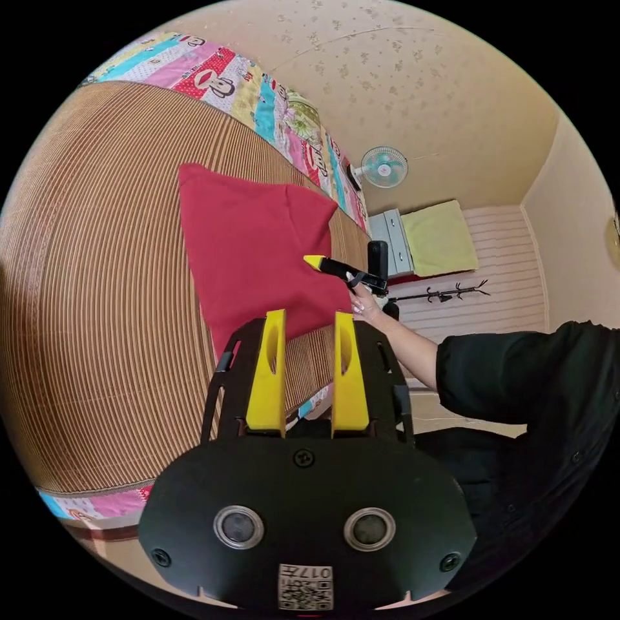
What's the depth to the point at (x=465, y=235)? 1.925 m
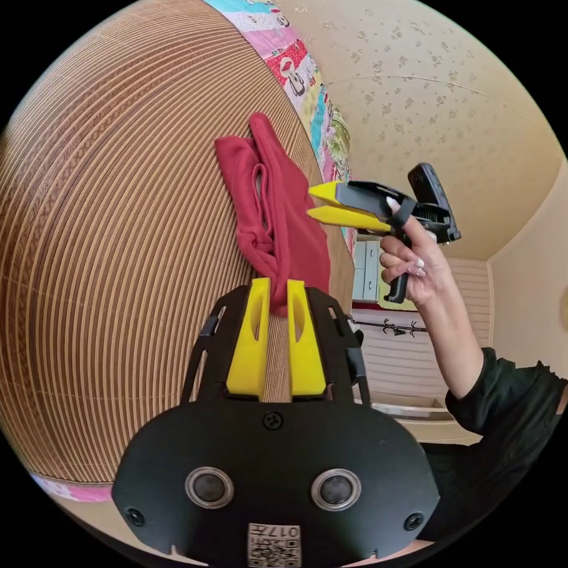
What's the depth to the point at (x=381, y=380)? 2.473 m
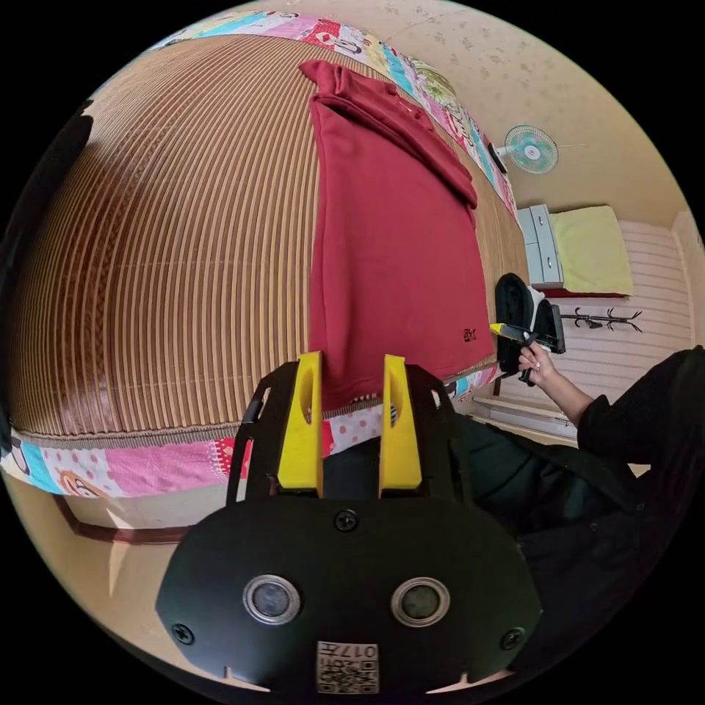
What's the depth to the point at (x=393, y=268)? 0.280 m
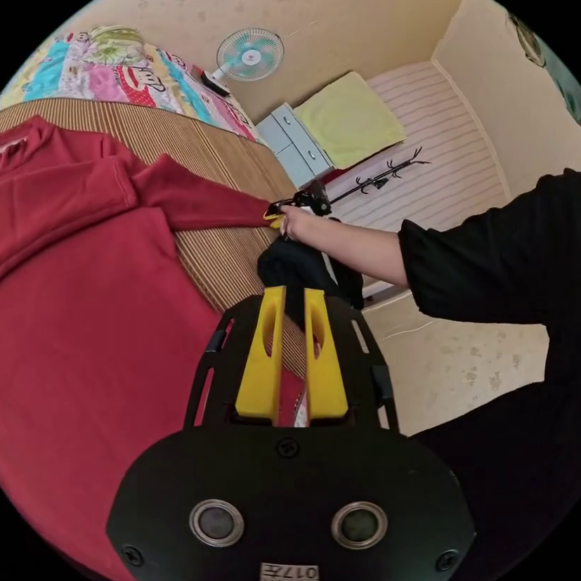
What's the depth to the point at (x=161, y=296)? 0.245 m
